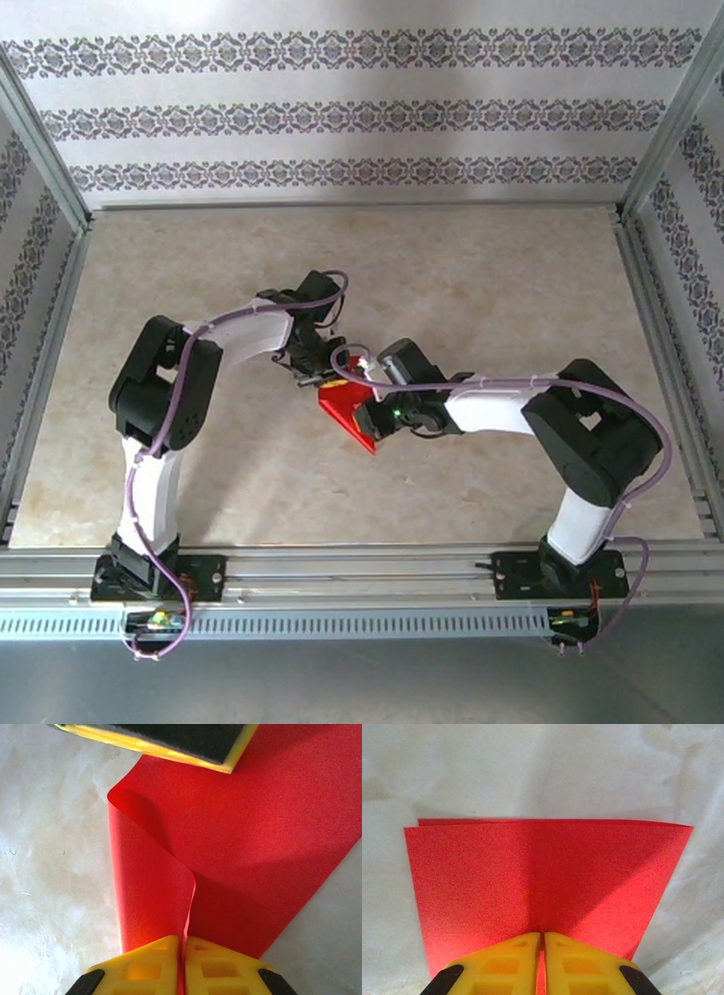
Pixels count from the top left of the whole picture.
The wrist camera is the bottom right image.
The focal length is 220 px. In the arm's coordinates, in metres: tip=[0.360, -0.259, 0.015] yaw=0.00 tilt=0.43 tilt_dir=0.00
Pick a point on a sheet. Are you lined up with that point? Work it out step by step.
Sheet: pixel (543, 876)
Where the gripper would land: (541, 942)
Offset right in the picture ≈ 0.000 m
Offset up in the picture ≈ 0.033 m
Picture right, in the arm's axes = (cos(yaw), sin(yaw)) = (cos(0.00), sin(0.00)) = (1.000, 0.000)
Picture up, in the arm's axes = (-sin(yaw), cos(yaw)) = (0.000, 1.000)
Move = offset right × picture right + offset up × picture up = 0.000 × (1.000, 0.000) + 0.033 × (0.000, 1.000) = (0.000, 0.033) m
Goal = tip + move = (0.360, -0.259) + (0.000, 0.033) = (0.360, -0.226) m
Distance to move = √(0.000² + 0.033²) = 0.033 m
Lined up (within 0.02 m)? 0.033 ≥ 0.02, so no
